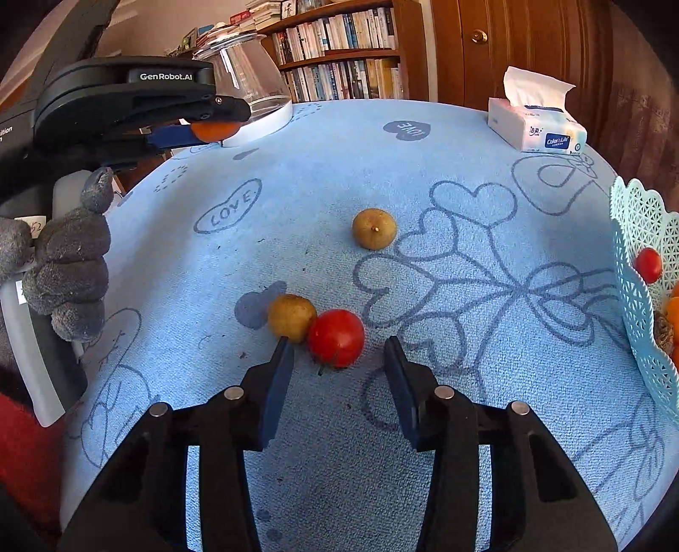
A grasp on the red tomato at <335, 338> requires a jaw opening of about 2.5 cm.
